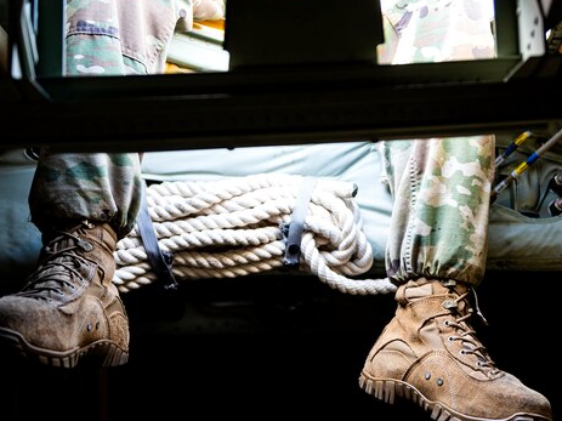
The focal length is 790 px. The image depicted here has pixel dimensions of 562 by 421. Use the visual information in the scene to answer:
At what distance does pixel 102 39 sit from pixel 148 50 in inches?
5.2

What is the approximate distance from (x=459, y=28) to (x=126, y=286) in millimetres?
900

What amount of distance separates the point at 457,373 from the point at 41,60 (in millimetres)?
900

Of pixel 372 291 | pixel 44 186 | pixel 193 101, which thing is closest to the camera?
pixel 193 101

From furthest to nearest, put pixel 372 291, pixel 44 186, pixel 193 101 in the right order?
pixel 372 291 → pixel 44 186 → pixel 193 101

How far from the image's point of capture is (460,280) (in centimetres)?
156

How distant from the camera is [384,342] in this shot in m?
1.59

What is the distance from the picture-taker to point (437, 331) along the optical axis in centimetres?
150

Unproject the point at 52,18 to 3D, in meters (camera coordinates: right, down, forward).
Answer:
(-0.29, -0.25, 1.03)

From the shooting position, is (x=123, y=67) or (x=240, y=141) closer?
(x=240, y=141)

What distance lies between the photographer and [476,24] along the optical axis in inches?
63.3

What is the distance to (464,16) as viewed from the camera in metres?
1.61

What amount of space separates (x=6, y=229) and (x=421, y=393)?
40.4 inches

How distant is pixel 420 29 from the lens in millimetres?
1649

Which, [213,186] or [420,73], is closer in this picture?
[420,73]

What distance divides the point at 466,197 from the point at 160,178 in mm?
801

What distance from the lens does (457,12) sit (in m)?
1.61

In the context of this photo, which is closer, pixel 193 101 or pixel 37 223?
pixel 193 101

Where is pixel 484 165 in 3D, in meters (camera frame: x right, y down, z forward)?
(0.42, -0.09, 1.62)

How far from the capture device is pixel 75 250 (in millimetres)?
1469

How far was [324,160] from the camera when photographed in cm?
211

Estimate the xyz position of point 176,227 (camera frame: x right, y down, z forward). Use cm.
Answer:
(-24, 4, 182)

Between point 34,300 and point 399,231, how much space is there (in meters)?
0.73
